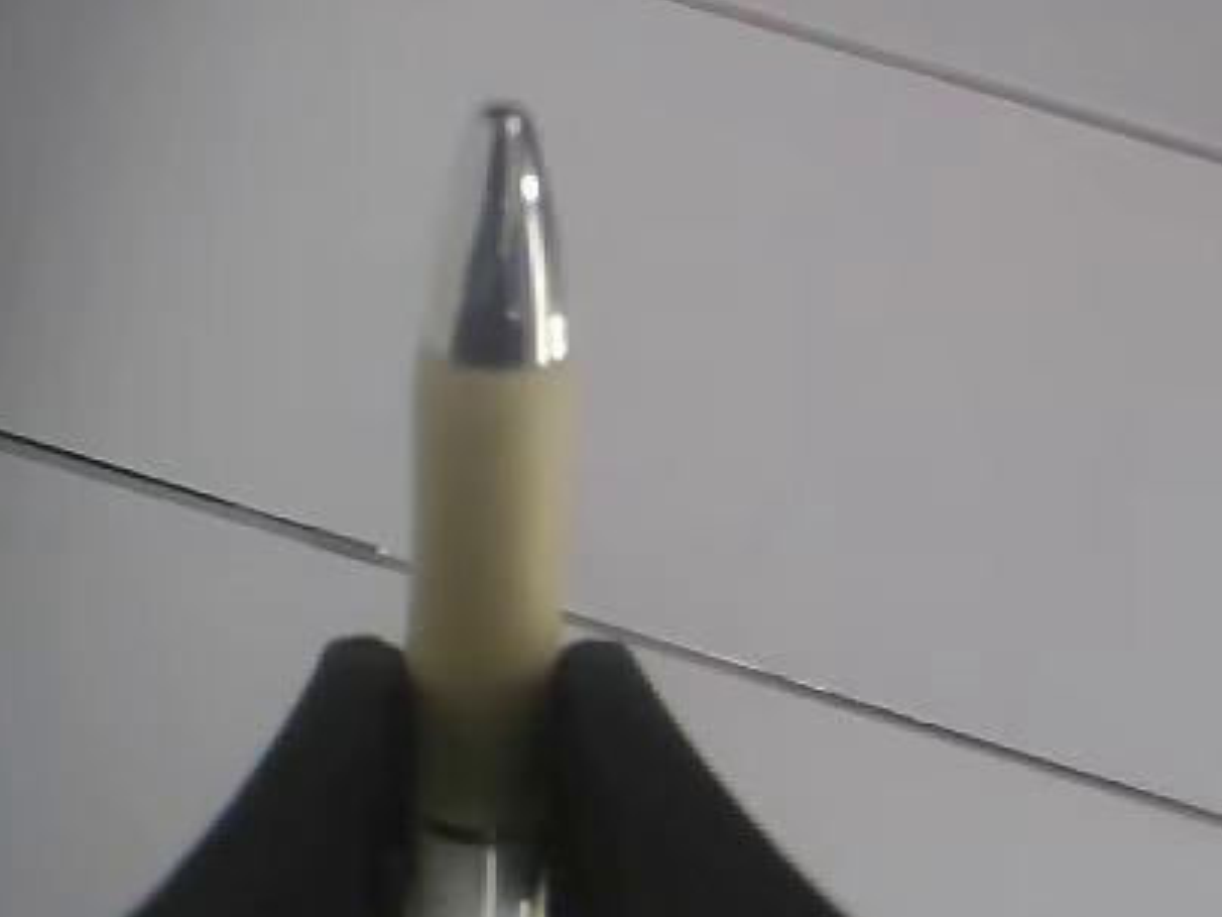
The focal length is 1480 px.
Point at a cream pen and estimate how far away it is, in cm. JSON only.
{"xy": [491, 376], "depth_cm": 9.4}
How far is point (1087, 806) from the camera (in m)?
0.916
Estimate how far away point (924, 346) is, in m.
0.945
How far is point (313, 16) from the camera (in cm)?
96.9
